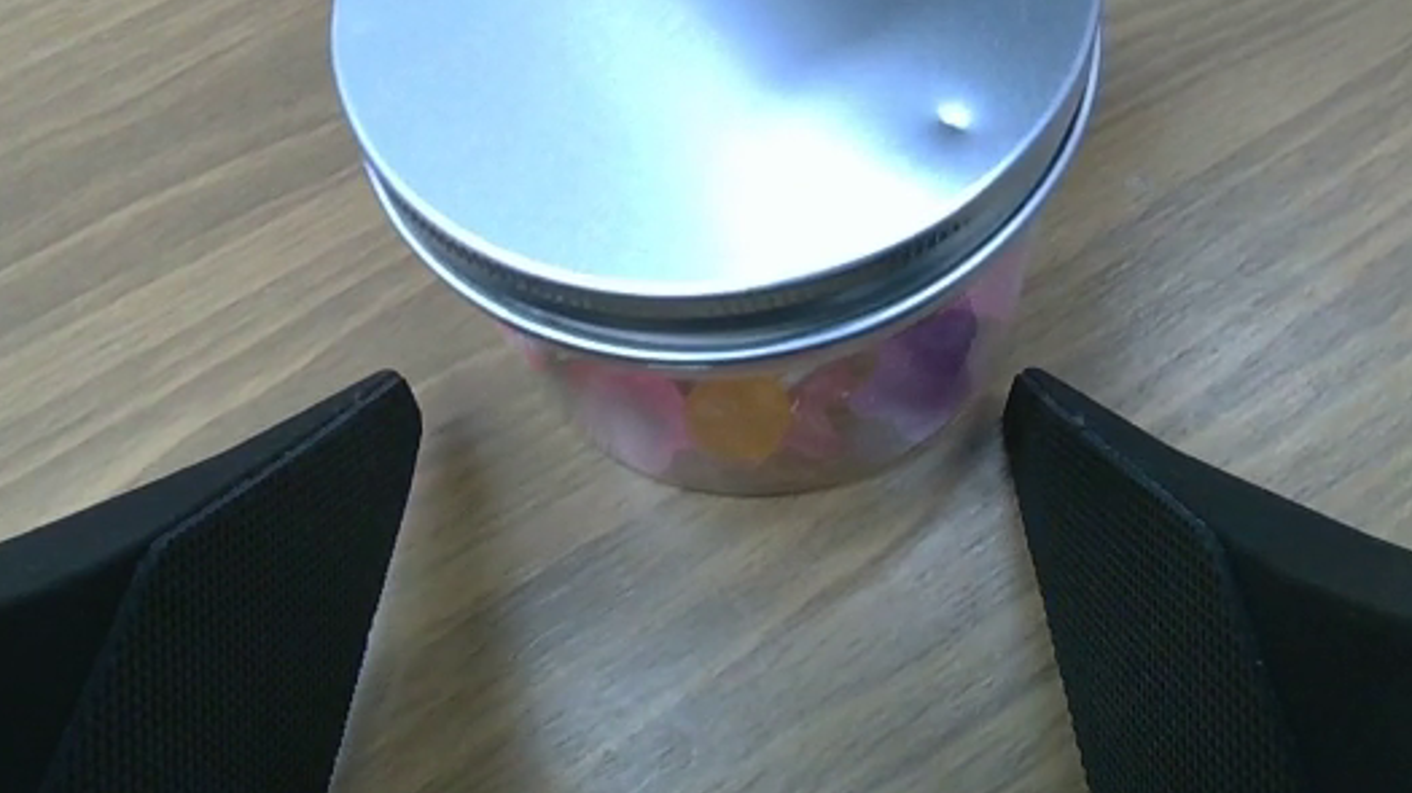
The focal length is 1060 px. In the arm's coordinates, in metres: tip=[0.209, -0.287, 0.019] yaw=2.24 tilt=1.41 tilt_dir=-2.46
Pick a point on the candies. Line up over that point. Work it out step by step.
Candies: pixel (775, 407)
Spot straight below the gripper: (707, 398)
Offset right in the image ≈ 0.011 m
Offset up in the image ≈ -0.012 m
Image right, in the arm's axes = (cos(yaw), sin(yaw)) = (cos(2.24), sin(2.24)) = (-0.620, 0.784)
Image up, in the arm's axes = (-sin(yaw), cos(yaw)) = (-0.784, -0.620)
Move = offset right × image right + offset up × image up = 0.011 × (-0.620, 0.784) + (-0.012) × (-0.784, -0.620) = (0.003, 0.016) m
New position = tip + move = (0.209, -0.287) + (0.003, 0.016) = (0.212, -0.271) m
Length of the move = √(0.003² + 0.016²) = 0.016 m
Lined up already (within 0.02 m)? 0.016 < 0.02, so yes
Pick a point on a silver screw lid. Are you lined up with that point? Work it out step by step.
Silver screw lid: pixel (719, 12)
Spot straight below the gripper: (707, 398)
Offset right in the image ≈ 0.008 m
Offset up in the image ≈ 0.017 m
Image right, in the arm's axes = (cos(yaw), sin(yaw)) = (cos(2.24), sin(2.24)) = (-0.620, 0.784)
Image up, in the arm's axes = (-sin(yaw), cos(yaw)) = (-0.784, -0.620)
Move = offset right × image right + offset up × image up = 0.008 × (-0.620, 0.784) + 0.017 × (-0.784, -0.620) = (-0.018, -0.004) m
New position = tip + move = (0.209, -0.287) + (-0.018, -0.004) = (0.191, -0.291) m
Length of the move = √((-0.018)² + (-0.004)²) = 0.018 m
Lined up (within 0.02 m)? 0.018 < 0.02, so yes
